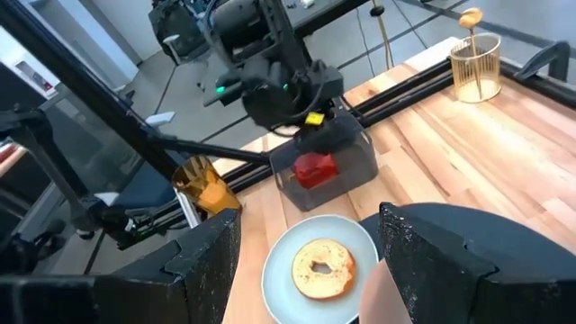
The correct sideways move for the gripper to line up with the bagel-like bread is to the right.
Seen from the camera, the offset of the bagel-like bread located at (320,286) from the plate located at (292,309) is 4.1cm to the right, 3.8cm up and 0.9cm back.
